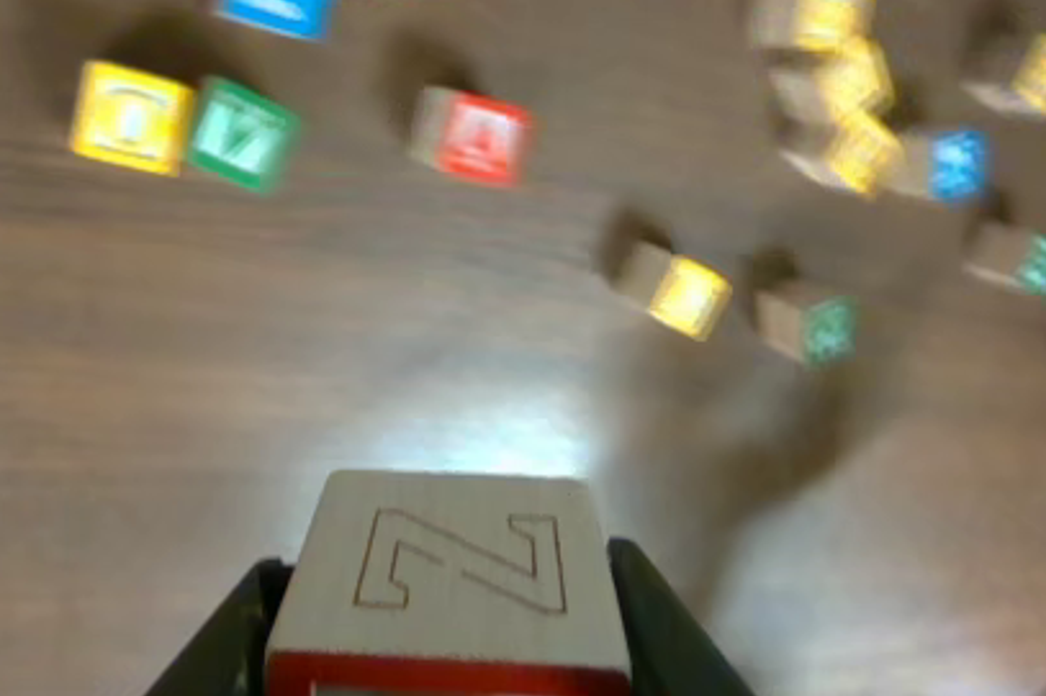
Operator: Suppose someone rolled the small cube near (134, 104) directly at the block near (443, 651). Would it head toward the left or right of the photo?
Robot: right
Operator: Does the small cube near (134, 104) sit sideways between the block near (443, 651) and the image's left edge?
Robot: yes
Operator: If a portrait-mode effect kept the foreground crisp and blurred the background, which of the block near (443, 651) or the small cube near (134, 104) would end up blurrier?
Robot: the small cube
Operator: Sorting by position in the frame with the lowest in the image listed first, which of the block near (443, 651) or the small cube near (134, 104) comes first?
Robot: the block
